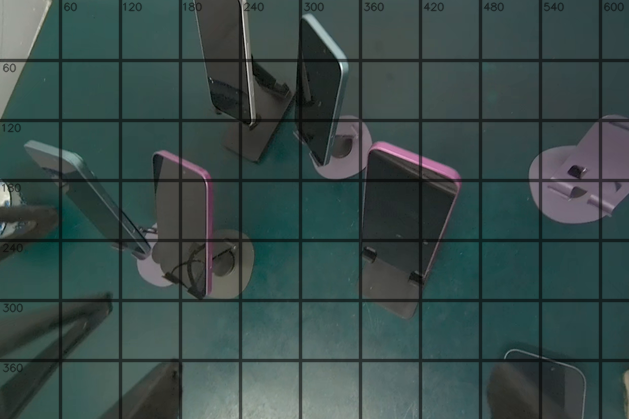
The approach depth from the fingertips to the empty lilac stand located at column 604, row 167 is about 0.218 metres.
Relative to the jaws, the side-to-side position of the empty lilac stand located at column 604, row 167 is 0.247 metres to the right.
